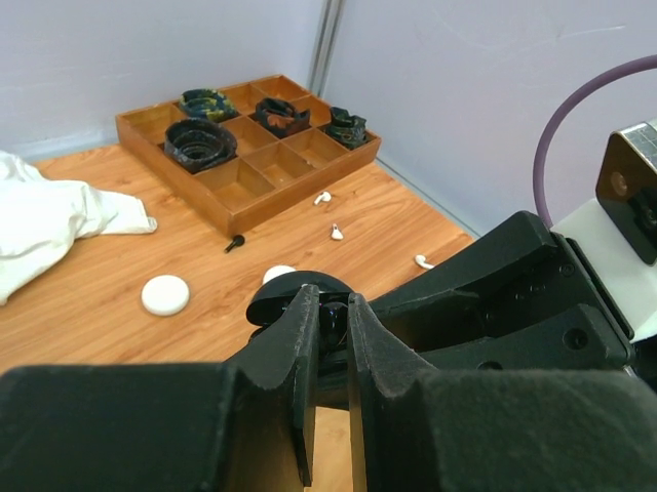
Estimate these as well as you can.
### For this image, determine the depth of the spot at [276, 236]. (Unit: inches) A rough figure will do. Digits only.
22

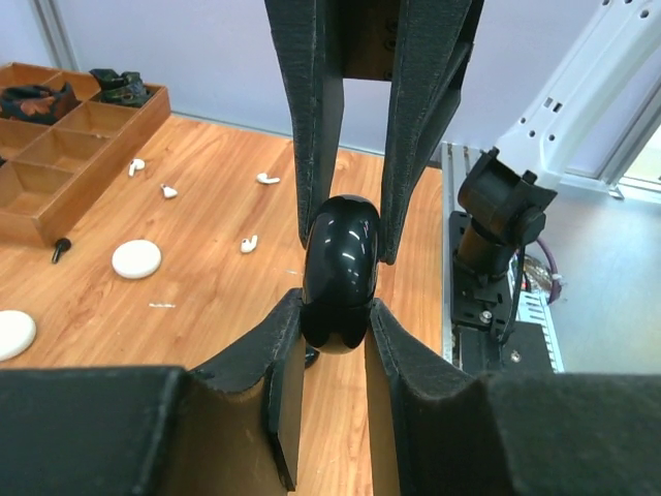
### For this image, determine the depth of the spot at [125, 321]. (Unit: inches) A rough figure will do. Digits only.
16

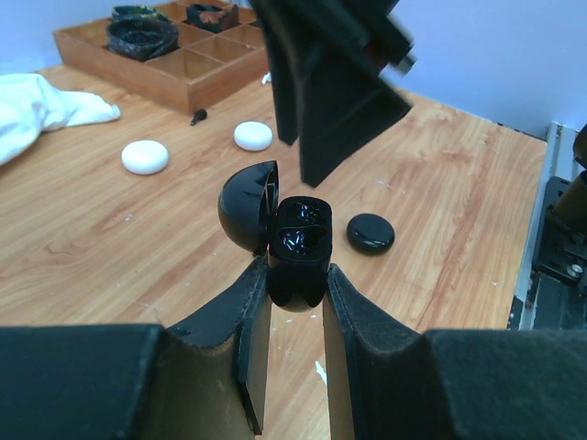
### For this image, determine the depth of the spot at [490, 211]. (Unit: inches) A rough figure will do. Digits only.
17

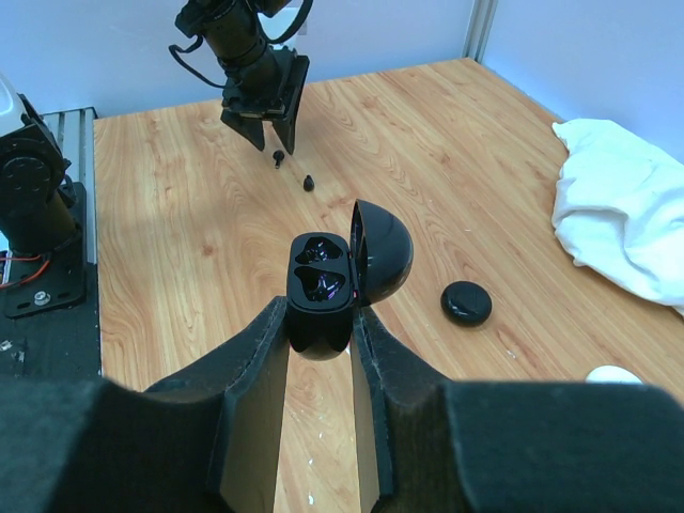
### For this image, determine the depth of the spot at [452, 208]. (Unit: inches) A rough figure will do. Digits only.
21

